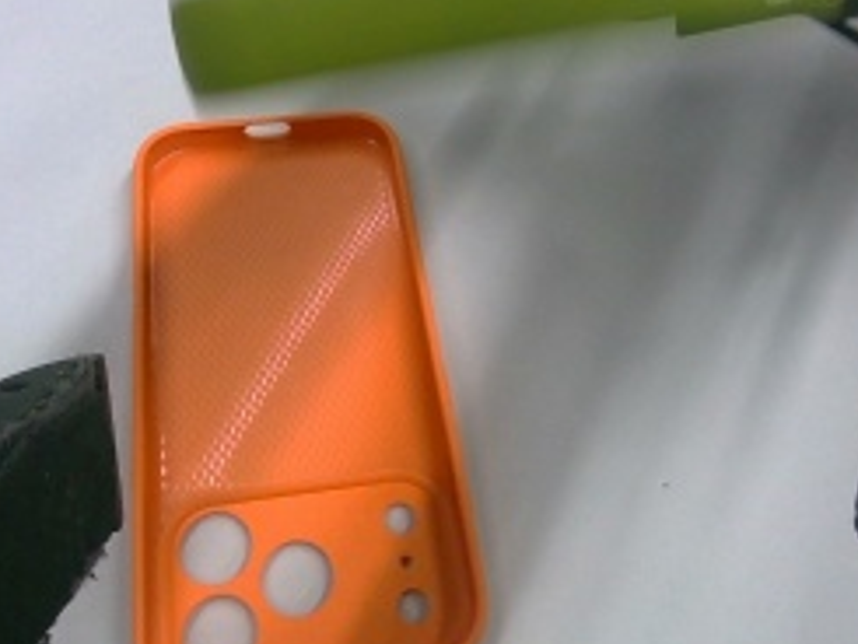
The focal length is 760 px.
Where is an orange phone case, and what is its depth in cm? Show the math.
Position in the image: (292, 421)
Edge pixels: (136, 422), (450, 401)
Size in pixels = √((450 - 136)² + (422 - 401)²) = 315 px
Physical size ≈ 7.7 cm
Distance = focal length · physical size / size in pixels = 760 · 7.7 / 315 = 18.6 cm
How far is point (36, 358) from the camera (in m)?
0.197
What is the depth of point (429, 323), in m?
0.200
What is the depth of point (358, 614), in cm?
17.4
